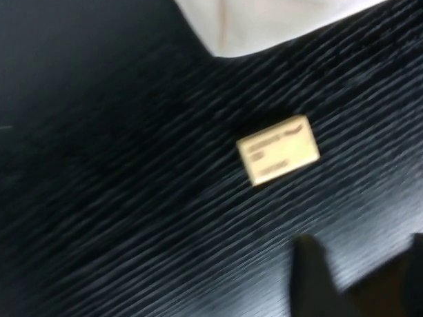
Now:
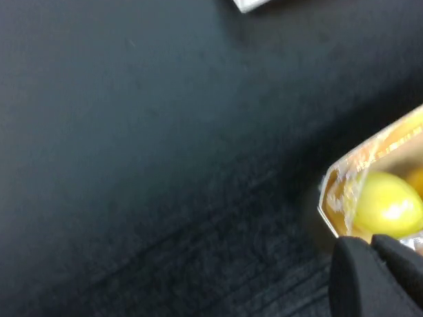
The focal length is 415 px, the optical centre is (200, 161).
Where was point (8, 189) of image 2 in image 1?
out of view
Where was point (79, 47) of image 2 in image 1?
out of view
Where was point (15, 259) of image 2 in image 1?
out of view
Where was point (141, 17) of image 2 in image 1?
[17, 49]
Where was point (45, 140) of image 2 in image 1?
out of view
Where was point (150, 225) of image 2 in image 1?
out of view
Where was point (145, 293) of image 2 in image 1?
out of view
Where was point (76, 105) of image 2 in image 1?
out of view
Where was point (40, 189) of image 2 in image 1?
out of view
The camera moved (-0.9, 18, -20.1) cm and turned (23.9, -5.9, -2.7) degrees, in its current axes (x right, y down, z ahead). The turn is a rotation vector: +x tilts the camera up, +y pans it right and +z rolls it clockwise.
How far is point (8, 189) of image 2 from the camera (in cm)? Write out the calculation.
Match in image 1: out of view, so can't triangulate
Estimated depth ≈ 39.8 cm
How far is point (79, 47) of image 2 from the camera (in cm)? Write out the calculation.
Match in image 1: out of view, so can't triangulate
Estimated depth ≈ 42.6 cm
